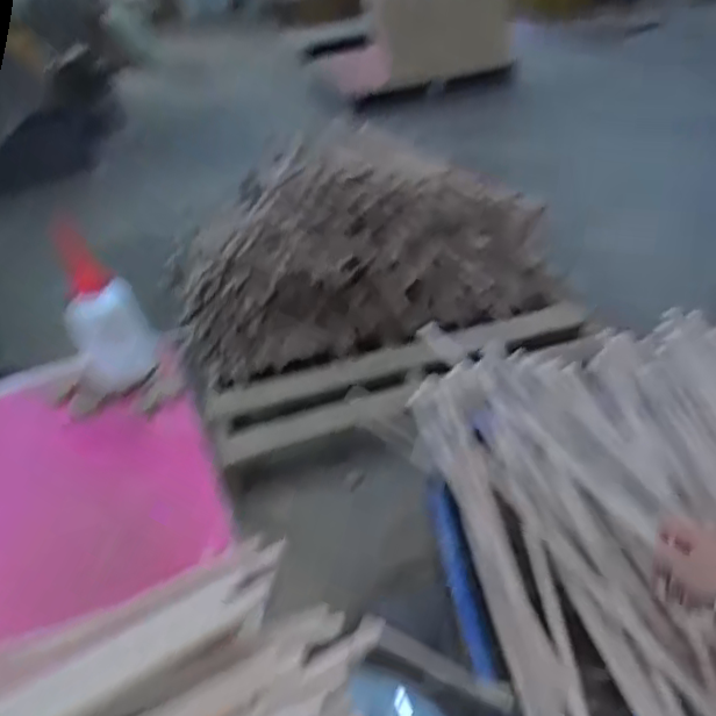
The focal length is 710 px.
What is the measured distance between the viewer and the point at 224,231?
1789 mm

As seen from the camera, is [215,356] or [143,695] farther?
[215,356]

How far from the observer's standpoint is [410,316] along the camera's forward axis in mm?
1635

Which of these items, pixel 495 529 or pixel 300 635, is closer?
pixel 300 635

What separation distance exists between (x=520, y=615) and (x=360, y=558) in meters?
0.664

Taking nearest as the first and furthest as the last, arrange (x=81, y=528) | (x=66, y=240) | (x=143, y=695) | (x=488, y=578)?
(x=143, y=695)
(x=81, y=528)
(x=66, y=240)
(x=488, y=578)

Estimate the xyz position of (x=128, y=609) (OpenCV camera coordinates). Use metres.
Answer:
(-0.156, 0.172, 0.483)

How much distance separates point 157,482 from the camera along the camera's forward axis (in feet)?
2.032

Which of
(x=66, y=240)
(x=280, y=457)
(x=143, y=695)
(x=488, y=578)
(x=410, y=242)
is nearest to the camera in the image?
(x=143, y=695)

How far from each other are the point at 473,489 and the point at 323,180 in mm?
981

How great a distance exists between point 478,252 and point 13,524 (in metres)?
1.284

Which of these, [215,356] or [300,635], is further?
[215,356]

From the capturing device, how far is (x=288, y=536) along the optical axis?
53.84 inches

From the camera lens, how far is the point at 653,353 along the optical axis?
3.368ft

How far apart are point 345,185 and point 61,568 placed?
117.5 centimetres

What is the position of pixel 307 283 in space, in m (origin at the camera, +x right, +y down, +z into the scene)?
(-0.113, -0.168, 1.590)

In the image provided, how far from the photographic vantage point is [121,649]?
1.504ft

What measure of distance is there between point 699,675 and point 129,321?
621 mm

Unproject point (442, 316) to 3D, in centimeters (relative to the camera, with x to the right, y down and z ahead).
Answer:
(19.6, -9.6, 165.3)

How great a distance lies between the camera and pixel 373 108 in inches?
103.68

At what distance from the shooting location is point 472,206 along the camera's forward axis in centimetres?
158.7

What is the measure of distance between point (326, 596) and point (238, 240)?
802mm

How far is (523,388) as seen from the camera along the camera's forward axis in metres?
1.004
